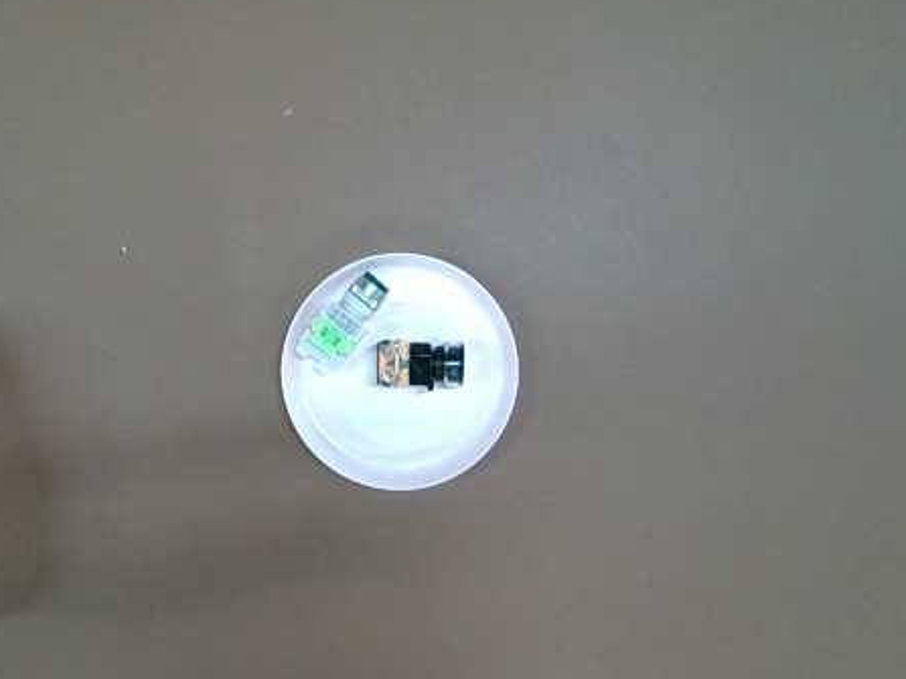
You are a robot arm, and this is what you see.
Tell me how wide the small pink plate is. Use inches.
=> 7.3
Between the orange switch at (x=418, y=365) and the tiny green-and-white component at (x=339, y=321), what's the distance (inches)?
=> 2.7
